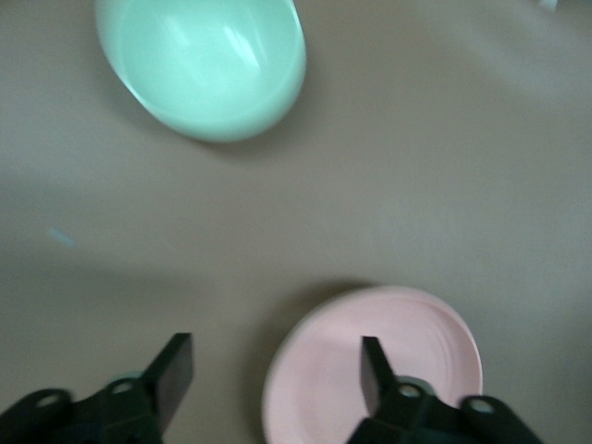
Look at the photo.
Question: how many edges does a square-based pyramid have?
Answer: eight edges

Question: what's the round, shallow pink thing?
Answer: it's a pink plate.

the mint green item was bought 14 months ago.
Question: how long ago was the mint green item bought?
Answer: it was bought 14 months ago.

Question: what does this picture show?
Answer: a shiny mint green bowl and a pink plate sit on a plain greyish surface, with two black gripper fingers at the bottom edge.

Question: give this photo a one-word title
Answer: tableware

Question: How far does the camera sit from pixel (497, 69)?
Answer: 355 mm

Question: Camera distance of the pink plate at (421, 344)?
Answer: 318 mm

